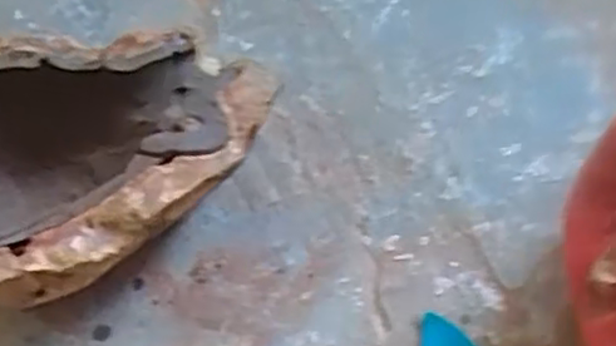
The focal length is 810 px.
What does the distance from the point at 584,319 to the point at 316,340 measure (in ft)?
0.536

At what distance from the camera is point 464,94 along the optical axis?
59.9 centimetres

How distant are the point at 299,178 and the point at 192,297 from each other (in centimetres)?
11.5

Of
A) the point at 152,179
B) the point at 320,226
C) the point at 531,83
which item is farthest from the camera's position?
the point at 531,83

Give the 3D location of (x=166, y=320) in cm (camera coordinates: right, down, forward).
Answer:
(-8.8, 9.2, 50.6)

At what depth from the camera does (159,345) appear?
49.0 cm

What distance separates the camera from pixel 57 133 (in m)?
0.547

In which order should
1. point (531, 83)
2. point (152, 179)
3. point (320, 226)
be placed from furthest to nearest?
point (531, 83) > point (320, 226) > point (152, 179)

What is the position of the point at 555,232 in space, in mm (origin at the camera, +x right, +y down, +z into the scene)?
(156, 38, 507)

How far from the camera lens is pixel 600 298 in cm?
38.7

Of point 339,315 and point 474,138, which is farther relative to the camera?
point 474,138

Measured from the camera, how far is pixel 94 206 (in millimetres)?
459

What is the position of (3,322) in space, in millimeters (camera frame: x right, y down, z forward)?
(-191, 94, 510)

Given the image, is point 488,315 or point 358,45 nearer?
point 488,315

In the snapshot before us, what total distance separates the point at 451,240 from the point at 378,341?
0.084m

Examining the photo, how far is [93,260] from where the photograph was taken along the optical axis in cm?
44.4

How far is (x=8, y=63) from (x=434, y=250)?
0.300 metres

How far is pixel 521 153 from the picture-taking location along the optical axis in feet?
1.817

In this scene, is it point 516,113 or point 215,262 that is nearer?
point 215,262

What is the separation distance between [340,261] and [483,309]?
0.314 ft

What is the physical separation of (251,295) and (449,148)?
0.569 ft

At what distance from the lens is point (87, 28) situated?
0.696 metres

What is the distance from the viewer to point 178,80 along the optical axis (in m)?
0.562
